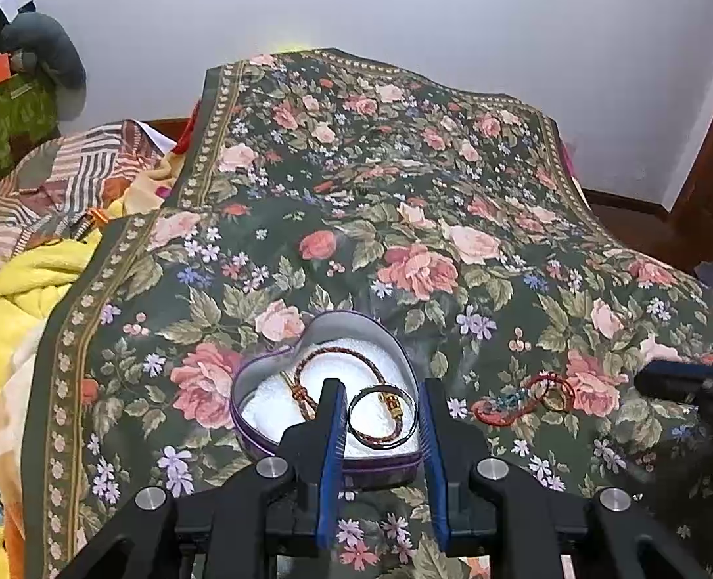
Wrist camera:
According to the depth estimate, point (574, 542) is 58 mm from the camera.
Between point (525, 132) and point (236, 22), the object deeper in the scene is point (236, 22).
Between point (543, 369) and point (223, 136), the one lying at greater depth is point (223, 136).
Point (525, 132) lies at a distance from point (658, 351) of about 646 mm.
